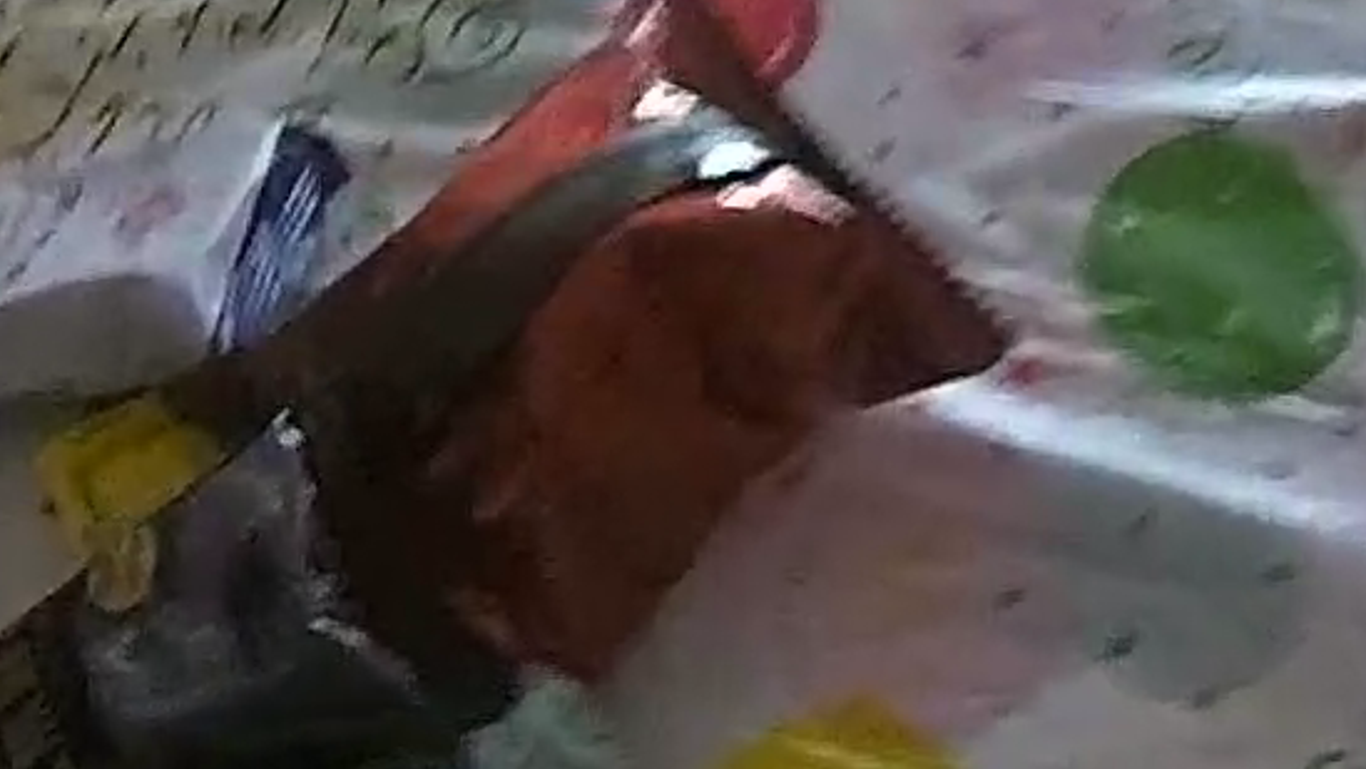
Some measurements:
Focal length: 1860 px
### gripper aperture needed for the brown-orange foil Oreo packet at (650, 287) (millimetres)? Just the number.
82

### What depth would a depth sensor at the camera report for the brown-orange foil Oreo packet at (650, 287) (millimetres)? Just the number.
235

